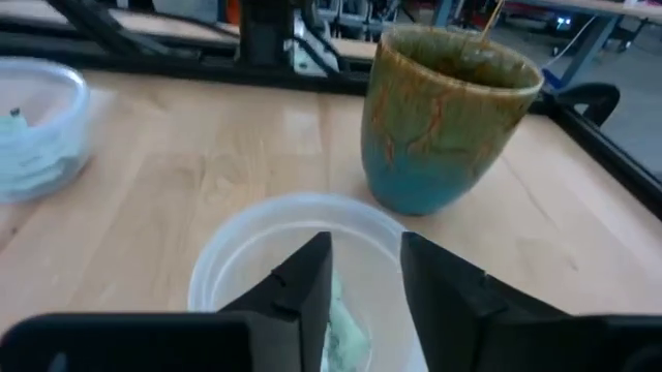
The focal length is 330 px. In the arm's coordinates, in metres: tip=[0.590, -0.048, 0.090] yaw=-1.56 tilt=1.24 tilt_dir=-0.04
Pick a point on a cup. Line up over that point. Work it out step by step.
Cup: pixel (453, 88)
Where the gripper would land: (330, 356)
Error right in the picture ≈ 0.047 m
Error up in the picture ≈ 0.085 m
Picture right, in the arm's axes = (cos(yaw), sin(yaw)) = (cos(-1.56), sin(-1.56)) = (0.011, -1.000)
Picture up, in the arm's axes = (-sin(yaw), cos(yaw)) = (1.000, 0.011)
Move = error right × picture right + error up × picture up = 0.047 × (0.011, -1.000) + 0.085 × (1.000, 0.011) = (0.086, -0.046) m
New position = tip + move = (0.590, -0.048) + (0.086, -0.046) = (0.676, -0.094) m
Distance to move = √(0.086² + (-0.046)²) = 0.098 m
Lined up before moving (within 0.02 m)? 0.098 ≥ 0.02, so no
